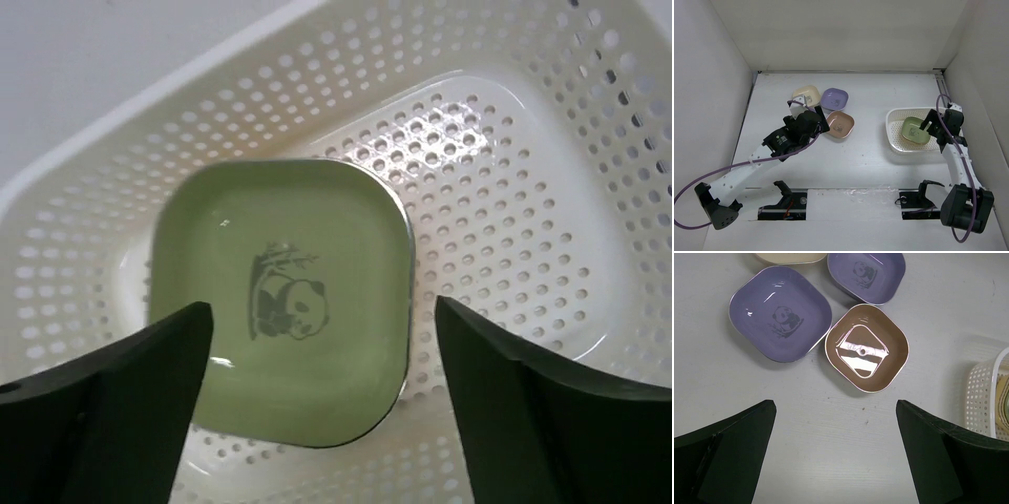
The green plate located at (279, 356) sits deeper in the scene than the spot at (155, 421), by 0.145 m.
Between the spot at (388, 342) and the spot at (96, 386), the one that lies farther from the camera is the spot at (388, 342).
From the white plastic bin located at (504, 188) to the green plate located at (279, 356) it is 0.165 m.
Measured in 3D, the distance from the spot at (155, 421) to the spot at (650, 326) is 0.226 m.
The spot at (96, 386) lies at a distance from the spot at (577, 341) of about 0.233 m.
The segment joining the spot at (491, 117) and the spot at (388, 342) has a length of 0.142 m.
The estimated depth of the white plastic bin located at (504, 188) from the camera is 0.238 m.
